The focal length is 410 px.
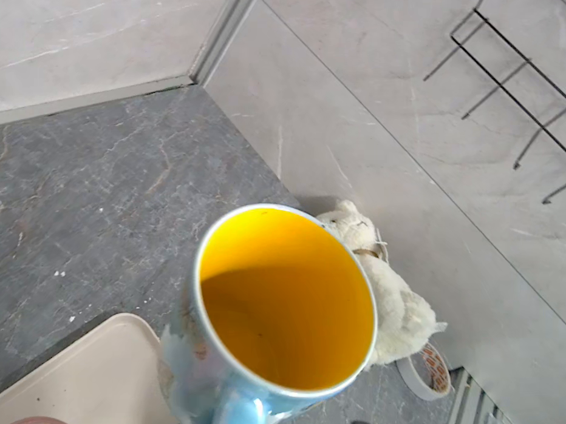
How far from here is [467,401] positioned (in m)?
0.766

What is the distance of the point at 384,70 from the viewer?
2.365ft

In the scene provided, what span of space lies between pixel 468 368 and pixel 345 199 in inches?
13.78

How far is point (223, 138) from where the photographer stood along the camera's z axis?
2.511ft

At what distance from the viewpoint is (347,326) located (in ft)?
0.641

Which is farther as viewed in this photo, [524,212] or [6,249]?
[524,212]

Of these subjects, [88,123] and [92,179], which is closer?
[92,179]

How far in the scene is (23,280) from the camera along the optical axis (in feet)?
1.286

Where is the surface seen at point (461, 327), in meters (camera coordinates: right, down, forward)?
(0.295, 0.191, 0.801)

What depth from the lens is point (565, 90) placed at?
0.631 m

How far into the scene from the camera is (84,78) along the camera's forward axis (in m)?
0.595

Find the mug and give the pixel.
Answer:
[283,302]

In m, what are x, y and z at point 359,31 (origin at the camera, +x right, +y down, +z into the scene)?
(0.113, -0.275, 0.717)

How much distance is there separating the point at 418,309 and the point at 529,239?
219 mm

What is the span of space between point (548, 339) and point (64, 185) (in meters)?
0.758

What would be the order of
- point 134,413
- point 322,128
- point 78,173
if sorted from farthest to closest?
point 322,128 > point 78,173 > point 134,413

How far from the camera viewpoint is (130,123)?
63.2 cm

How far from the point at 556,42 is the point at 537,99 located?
0.067 meters
